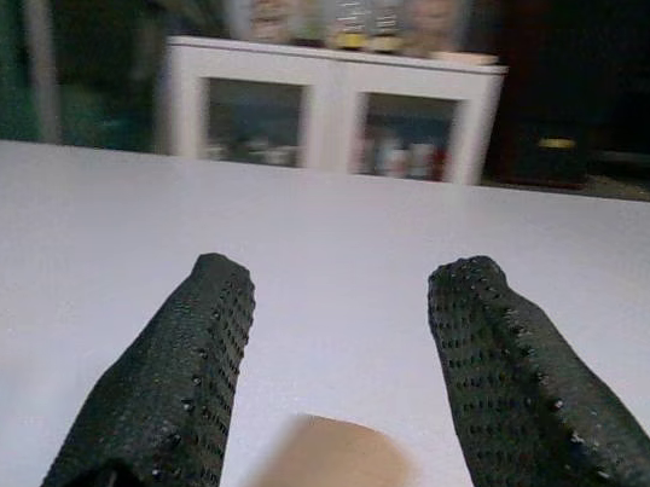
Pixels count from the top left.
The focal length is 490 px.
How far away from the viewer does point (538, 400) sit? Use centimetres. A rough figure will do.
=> approx. 6 cm
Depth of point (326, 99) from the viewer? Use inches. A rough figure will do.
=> approx. 41 in
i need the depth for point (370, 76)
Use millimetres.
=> approx. 1023 mm
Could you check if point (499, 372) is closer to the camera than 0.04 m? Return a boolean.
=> false
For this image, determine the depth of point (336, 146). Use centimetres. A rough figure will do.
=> approx. 108 cm
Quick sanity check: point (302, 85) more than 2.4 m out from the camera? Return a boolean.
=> false
